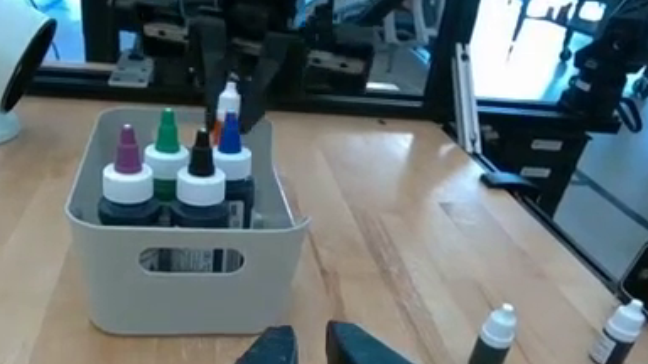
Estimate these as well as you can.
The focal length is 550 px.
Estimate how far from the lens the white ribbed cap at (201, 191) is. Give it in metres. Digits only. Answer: 0.300
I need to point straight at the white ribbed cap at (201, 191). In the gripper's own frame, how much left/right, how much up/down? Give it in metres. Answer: left: 0.040 and down: 0.021
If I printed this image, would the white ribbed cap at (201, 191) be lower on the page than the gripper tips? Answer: no
